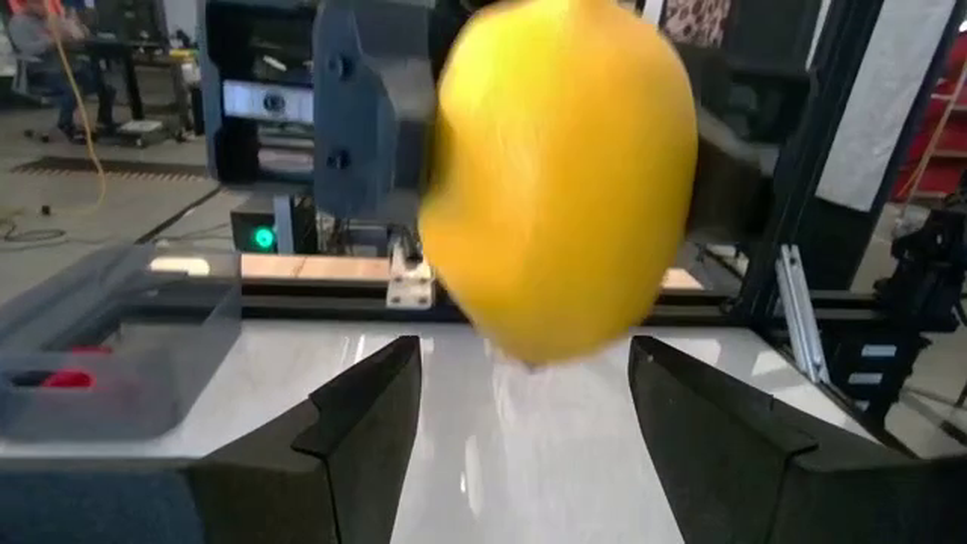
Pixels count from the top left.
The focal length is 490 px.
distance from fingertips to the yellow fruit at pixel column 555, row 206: 4.5 centimeters
